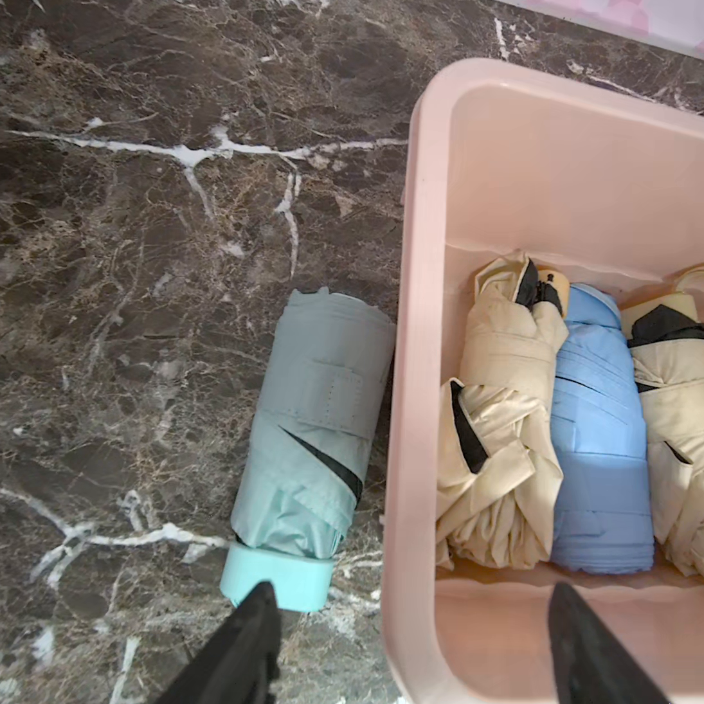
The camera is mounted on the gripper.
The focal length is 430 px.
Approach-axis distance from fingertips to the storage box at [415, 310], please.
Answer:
Roughly 2.6 inches.
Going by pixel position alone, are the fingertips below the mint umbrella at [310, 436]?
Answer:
Yes.
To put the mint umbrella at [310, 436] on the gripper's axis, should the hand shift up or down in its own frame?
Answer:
In the gripper frame, the vertical direction toward the mint umbrella at [310, 436] is down.
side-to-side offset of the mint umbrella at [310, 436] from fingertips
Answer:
Just about 2.1 inches to the left.
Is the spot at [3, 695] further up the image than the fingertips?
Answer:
No.
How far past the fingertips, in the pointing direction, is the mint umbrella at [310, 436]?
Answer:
About 4.8 inches.
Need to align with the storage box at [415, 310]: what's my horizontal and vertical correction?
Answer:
Approximately 0.0 inches to the right and 1.6 inches up.
